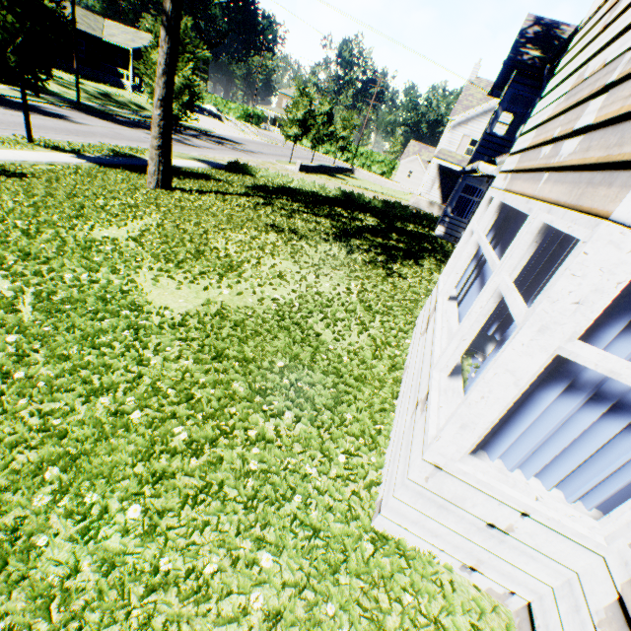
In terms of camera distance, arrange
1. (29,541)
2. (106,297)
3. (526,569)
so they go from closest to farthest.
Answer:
(29,541) → (526,569) → (106,297)

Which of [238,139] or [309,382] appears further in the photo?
[238,139]

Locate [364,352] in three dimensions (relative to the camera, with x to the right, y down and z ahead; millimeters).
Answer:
(721, 547, 4664)

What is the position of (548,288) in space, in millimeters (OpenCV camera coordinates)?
(1095, -127, 1481)

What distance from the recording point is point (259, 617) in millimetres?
1912

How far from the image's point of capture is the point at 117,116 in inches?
981

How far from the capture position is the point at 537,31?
1241 cm

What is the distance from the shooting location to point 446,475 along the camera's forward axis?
6.81 ft

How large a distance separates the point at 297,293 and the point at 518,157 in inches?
156

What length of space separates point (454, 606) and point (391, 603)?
0.43 m

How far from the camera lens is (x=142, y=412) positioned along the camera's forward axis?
9.87 ft

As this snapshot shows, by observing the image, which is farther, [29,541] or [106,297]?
[106,297]

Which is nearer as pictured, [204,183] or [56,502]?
[56,502]

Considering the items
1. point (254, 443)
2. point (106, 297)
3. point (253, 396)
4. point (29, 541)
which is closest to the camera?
point (29, 541)

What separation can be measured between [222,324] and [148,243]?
330 cm

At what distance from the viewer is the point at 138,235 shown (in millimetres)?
7012

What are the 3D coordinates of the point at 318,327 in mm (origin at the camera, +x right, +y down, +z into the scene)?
(56, 202, 5164)

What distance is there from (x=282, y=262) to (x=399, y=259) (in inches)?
151

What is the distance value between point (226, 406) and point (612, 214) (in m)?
3.23

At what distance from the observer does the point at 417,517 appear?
7.57 feet

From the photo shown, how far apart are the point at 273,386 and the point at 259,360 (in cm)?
53

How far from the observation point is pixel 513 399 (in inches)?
69.7

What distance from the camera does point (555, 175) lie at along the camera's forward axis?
85.4 inches
